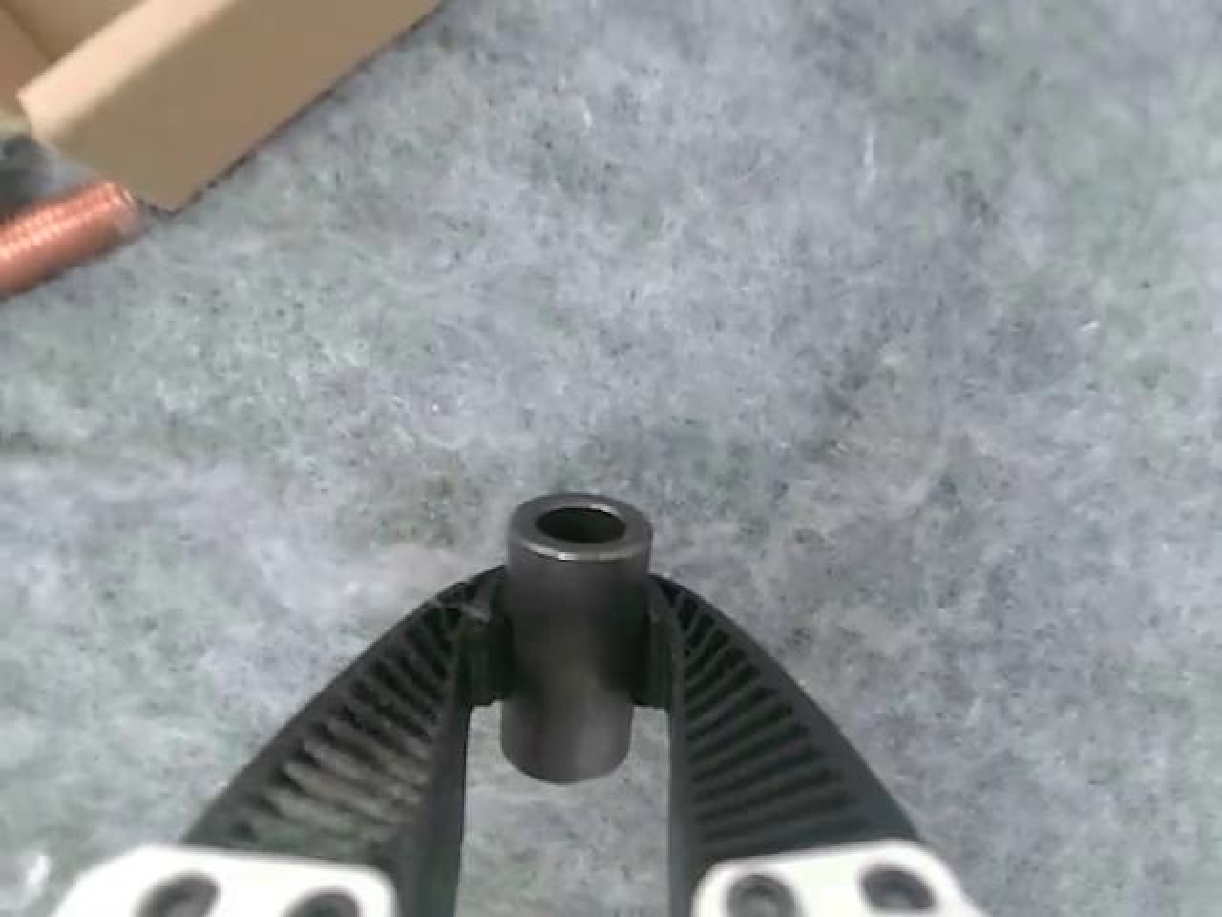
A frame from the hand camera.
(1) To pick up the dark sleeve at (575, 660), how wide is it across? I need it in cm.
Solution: Close to 1.7 cm.
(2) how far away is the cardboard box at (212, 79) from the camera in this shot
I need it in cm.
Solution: Looks like 10.8 cm.
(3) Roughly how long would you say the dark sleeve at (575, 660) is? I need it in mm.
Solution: I'd say 41 mm.
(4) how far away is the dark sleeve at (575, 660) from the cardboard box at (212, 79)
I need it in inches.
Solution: Looks like 3.4 in.
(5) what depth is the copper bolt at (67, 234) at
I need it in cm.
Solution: Roughly 13.0 cm.
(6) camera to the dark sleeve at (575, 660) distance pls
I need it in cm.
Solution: About 11.4 cm.
